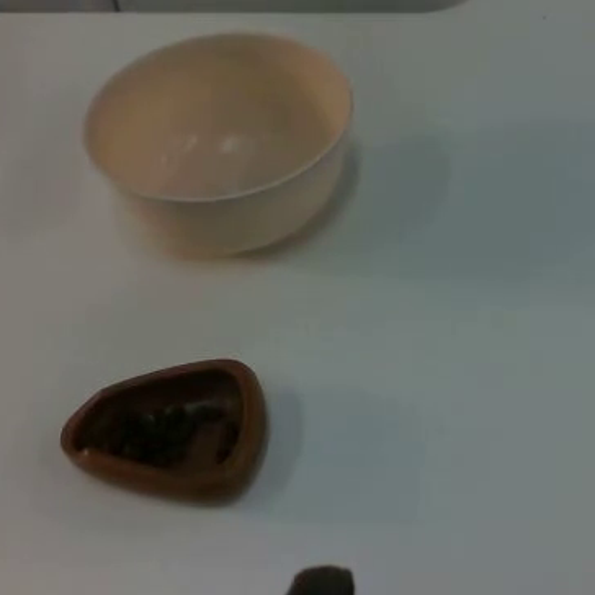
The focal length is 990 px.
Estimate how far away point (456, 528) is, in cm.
44.3
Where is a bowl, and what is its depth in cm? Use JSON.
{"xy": [219, 133], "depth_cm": 60.8}
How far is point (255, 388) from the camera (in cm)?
47.3
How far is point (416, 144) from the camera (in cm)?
61.9
